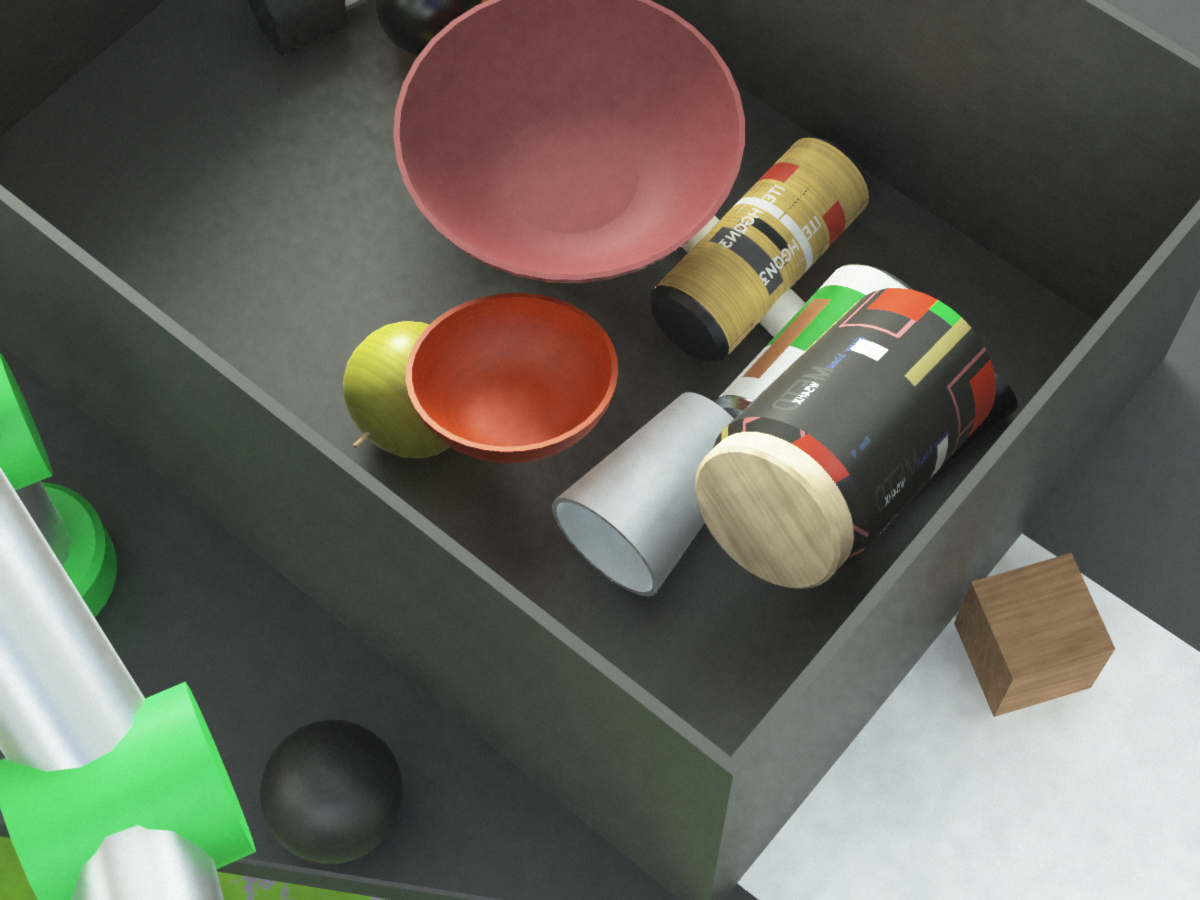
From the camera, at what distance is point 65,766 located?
612 mm

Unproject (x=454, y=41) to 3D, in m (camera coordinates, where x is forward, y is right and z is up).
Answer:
(1.008, -0.074, 0.209)

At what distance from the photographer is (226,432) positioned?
0.881 metres

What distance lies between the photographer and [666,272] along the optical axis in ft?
3.590

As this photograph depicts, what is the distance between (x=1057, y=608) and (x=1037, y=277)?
0.731ft

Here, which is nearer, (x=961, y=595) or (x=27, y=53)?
(x=961, y=595)

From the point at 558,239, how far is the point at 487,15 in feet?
0.401

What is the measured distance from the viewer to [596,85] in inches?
40.78

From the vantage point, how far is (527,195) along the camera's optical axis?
1.013m

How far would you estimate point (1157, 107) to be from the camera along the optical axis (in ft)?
3.032

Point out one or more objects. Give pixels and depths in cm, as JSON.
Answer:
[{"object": "cube", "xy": [1033, 634], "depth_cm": 94.1}]

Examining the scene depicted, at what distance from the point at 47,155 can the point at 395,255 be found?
0.214 m

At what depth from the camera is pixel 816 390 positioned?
2.863 ft

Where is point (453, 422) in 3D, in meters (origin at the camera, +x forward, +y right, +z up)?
(0.975, -0.072, 0.014)

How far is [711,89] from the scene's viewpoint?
1005 mm

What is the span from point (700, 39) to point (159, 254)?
0.329 m

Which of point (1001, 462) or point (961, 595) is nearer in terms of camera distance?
point (1001, 462)

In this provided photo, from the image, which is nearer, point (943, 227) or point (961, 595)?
point (961, 595)
